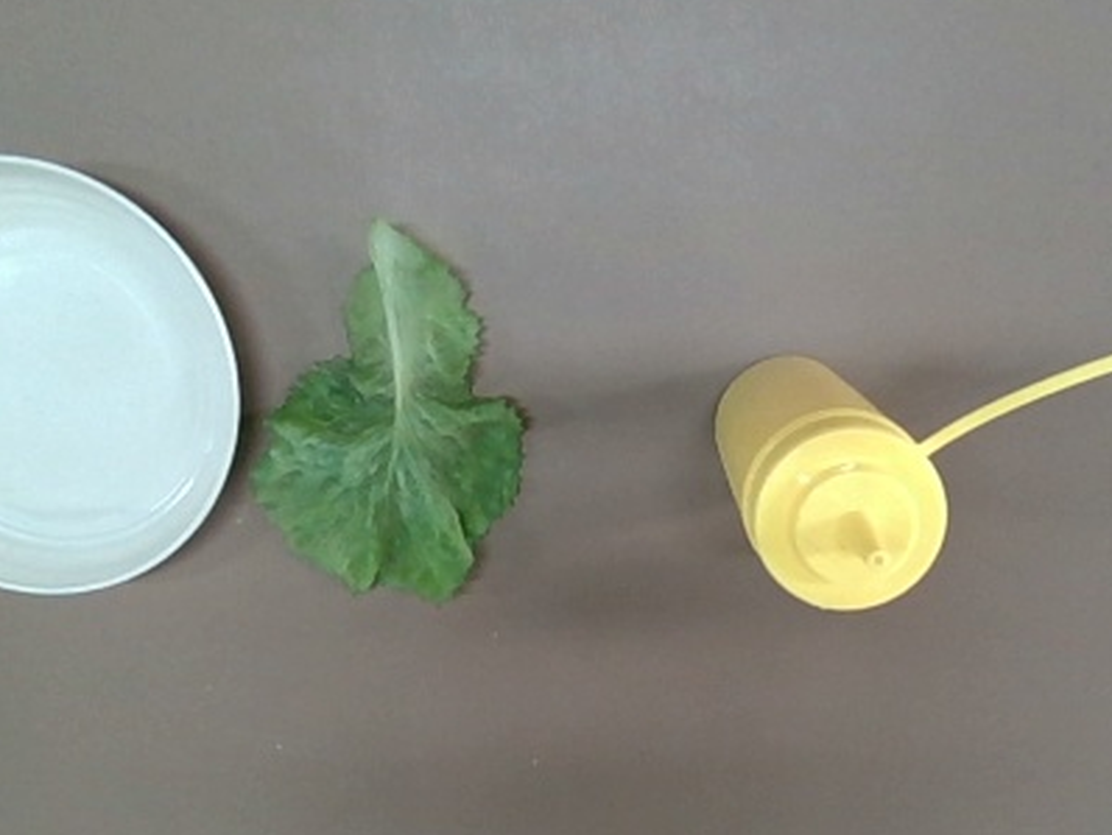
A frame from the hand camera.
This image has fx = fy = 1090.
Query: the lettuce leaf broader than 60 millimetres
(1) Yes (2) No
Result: 1
